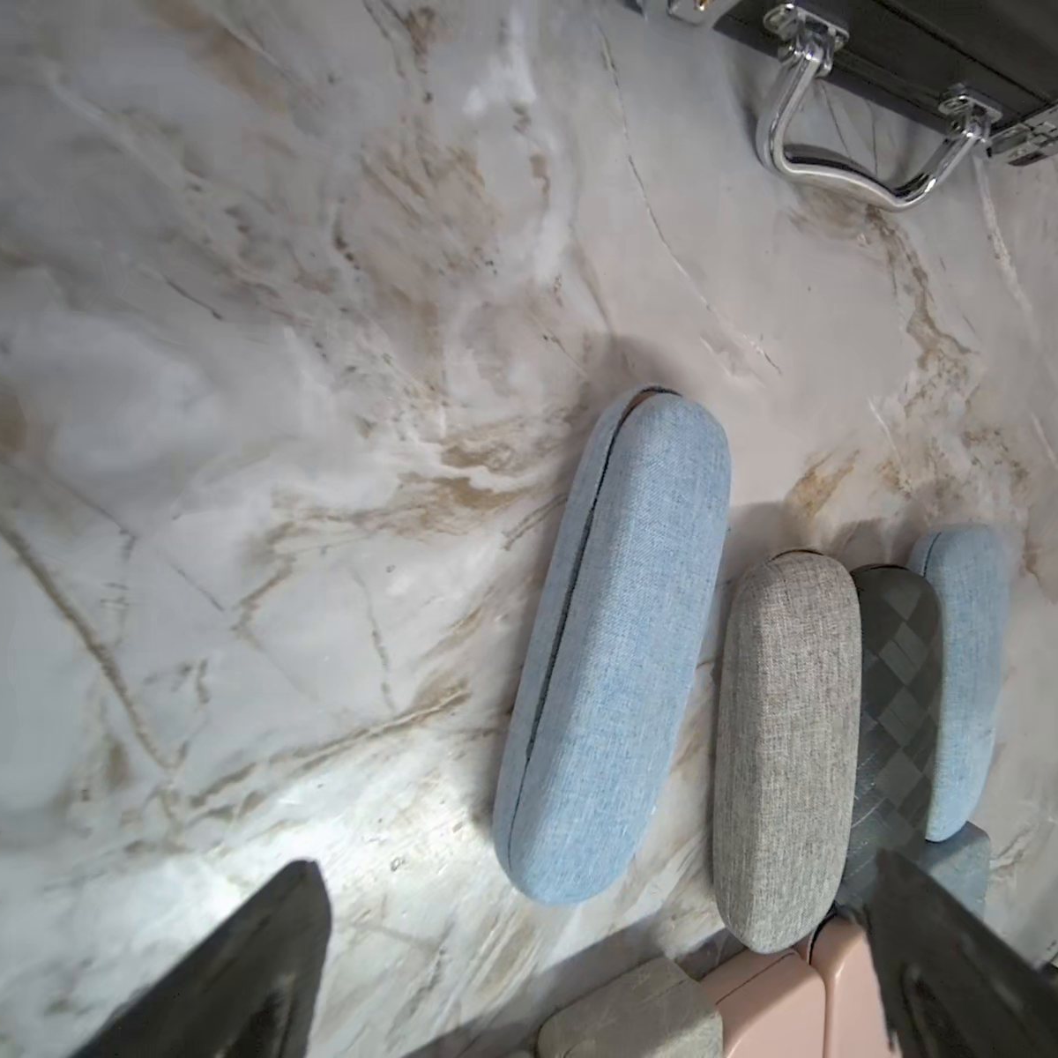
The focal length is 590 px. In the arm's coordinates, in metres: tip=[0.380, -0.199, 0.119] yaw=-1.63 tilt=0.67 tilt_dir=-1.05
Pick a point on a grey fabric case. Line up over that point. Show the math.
Grey fabric case: at (793, 626)
Spot straight below the gripper: (407, 689)
Offset right in the picture ≈ 0.135 m
Offset up in the picture ≈ 0.008 m
Picture right, in the arm's axes = (cos(yaw), sin(yaw)) = (cos(-1.63), sin(-1.63)) = (-0.059, -0.998)
Picture up, in the arm's axes = (-sin(yaw), cos(yaw)) = (0.998, -0.059)
Move = offset right · picture right + offset up · picture up = 0.135 · (-0.059, -0.998) + 0.008 · (0.998, -0.059) = (0.000, -0.135) m
New position = tip + move = (0.380, -0.199) + (0.000, -0.135) = (0.380, -0.334) m
Length of the move = √(0.000² + (-0.135)²) = 0.135 m
Lined up before moving (within 0.02 m)? 0.135 ≥ 0.02, so no
